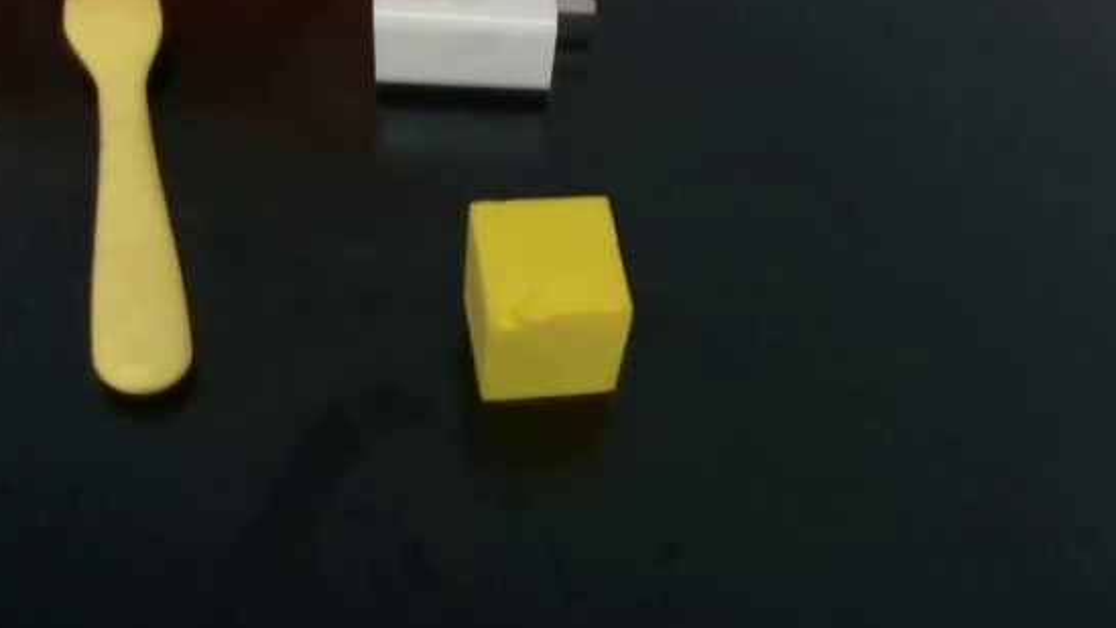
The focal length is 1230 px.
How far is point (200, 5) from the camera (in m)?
0.38
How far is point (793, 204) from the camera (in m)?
0.37
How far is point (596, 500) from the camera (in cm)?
30.8
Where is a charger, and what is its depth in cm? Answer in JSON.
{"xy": [478, 5], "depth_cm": 35.7}
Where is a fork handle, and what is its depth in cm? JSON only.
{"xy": [141, 336], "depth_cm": 30.0}
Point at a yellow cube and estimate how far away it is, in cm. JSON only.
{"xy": [547, 295], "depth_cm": 29.4}
